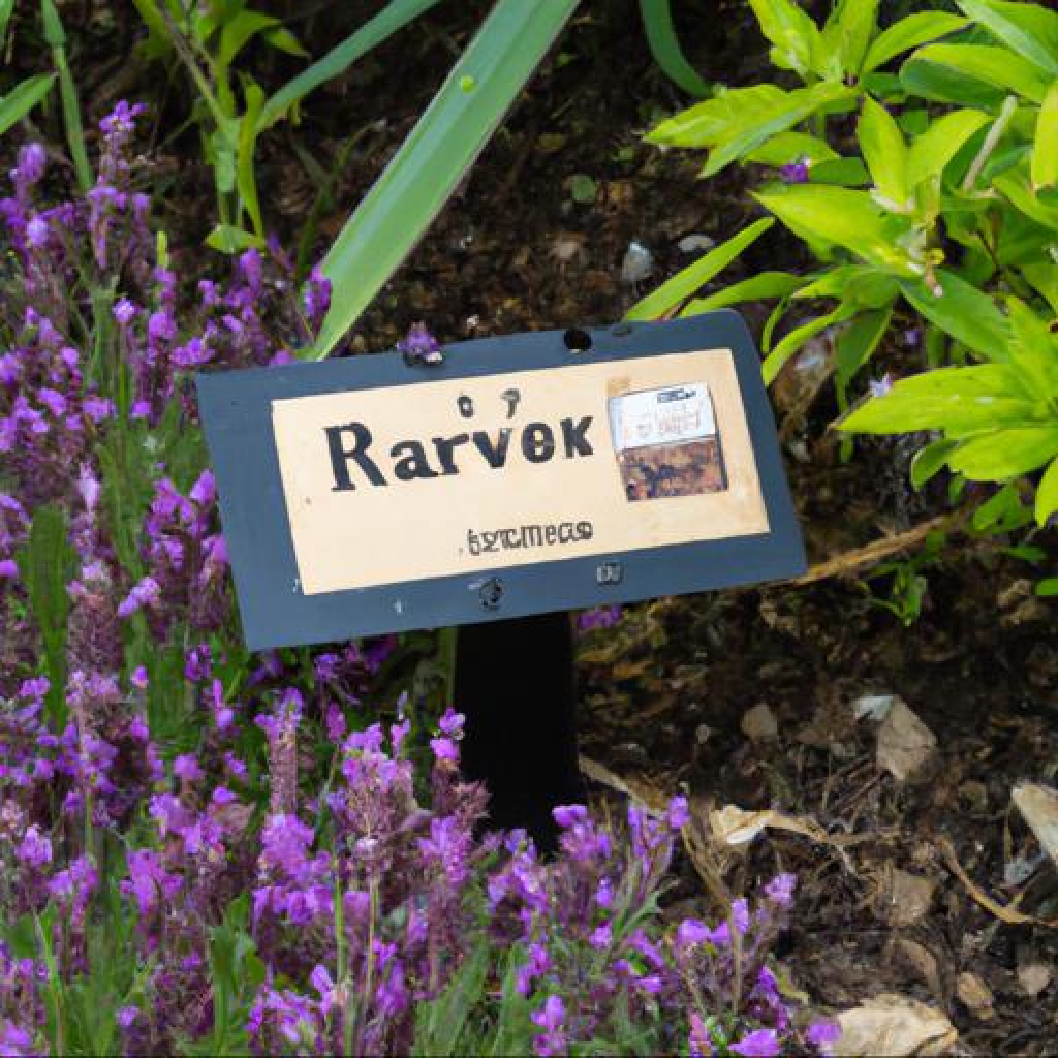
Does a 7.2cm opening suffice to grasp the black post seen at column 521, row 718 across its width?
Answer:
Yes.
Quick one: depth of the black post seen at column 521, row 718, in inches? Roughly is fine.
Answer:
29in.
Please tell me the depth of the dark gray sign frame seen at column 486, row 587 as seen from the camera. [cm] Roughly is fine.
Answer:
68cm.
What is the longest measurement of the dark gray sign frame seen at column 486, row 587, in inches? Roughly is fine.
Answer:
6in.
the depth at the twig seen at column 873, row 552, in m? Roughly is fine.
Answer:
0.82m.
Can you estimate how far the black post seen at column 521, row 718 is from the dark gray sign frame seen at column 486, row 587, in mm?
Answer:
69mm.
